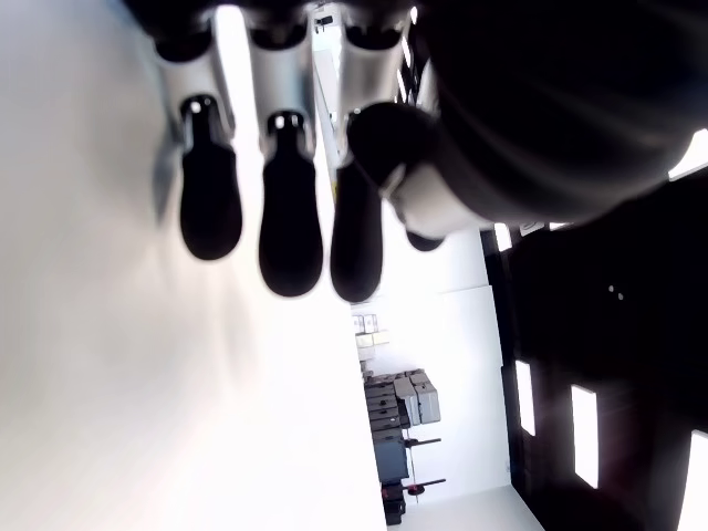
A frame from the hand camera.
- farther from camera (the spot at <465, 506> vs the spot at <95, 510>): the spot at <465, 506>
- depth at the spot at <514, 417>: 422 cm
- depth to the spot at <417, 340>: 431 cm
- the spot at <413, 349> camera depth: 431 cm
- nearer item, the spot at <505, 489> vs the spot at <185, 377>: the spot at <185, 377>
